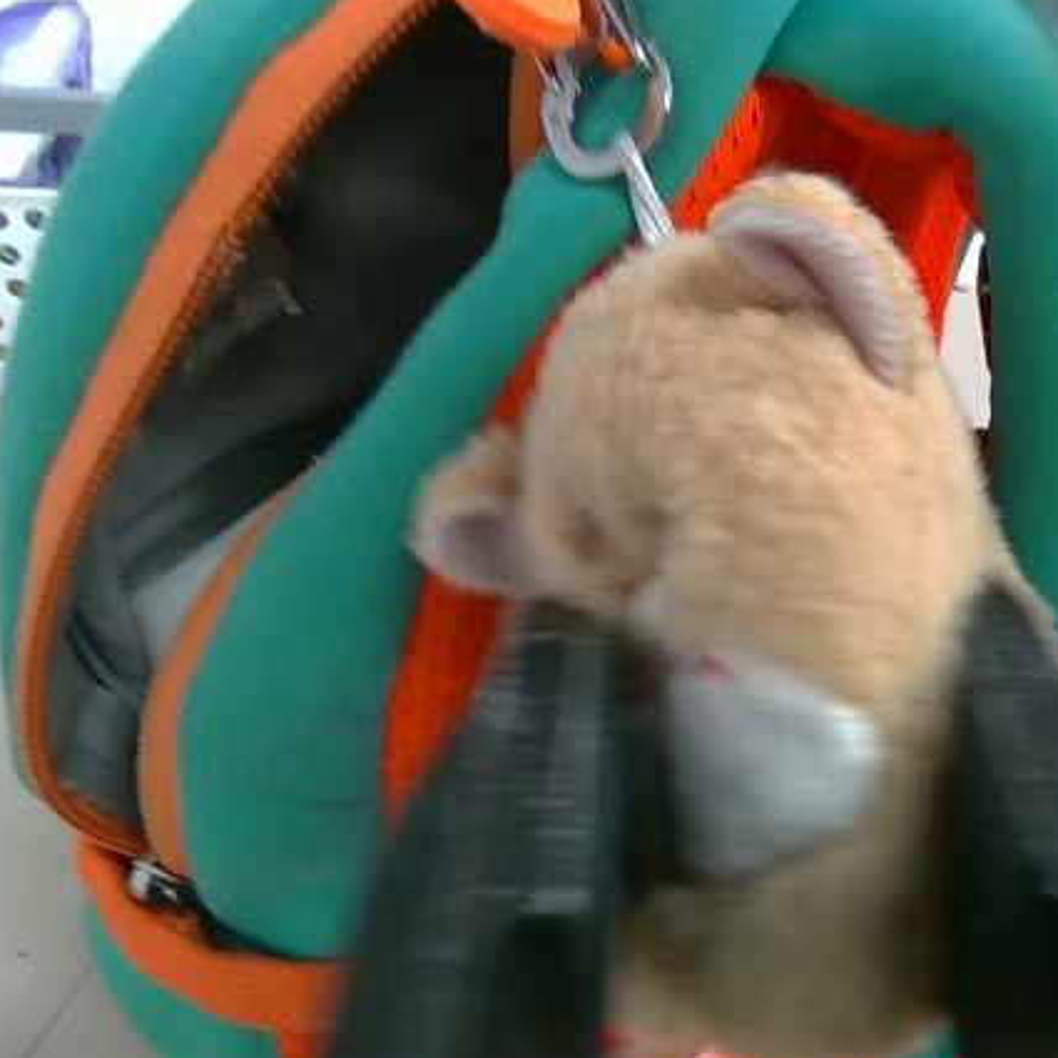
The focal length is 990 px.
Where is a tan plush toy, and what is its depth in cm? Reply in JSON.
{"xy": [740, 474], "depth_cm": 6.8}
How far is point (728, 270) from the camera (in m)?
0.074
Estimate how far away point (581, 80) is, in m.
0.094
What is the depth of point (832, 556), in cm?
6.7
